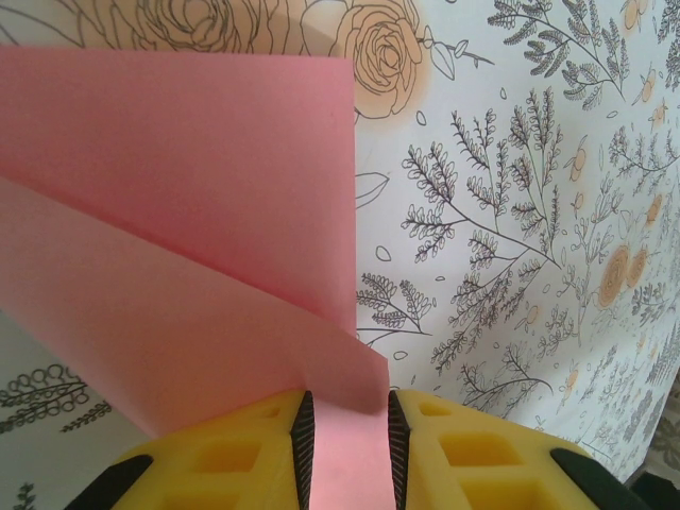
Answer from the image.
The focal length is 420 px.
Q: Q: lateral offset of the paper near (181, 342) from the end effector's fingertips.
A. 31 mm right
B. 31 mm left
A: B.
